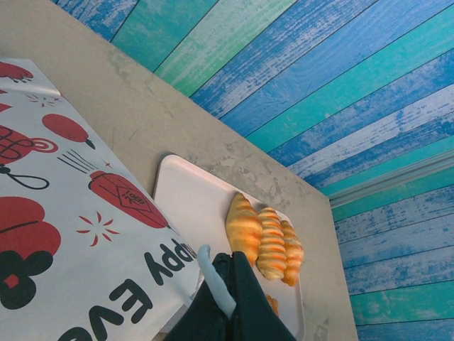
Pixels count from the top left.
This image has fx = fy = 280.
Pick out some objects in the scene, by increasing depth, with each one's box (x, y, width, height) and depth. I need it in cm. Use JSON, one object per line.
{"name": "white tray", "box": [154, 155, 150, 185], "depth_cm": 48.8}
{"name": "bread roll", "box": [226, 193, 36, 73], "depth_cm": 49.7}
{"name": "bread roll", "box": [257, 207, 30, 73], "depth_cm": 52.3}
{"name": "bread roll", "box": [281, 220, 23, 66], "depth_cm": 58.0}

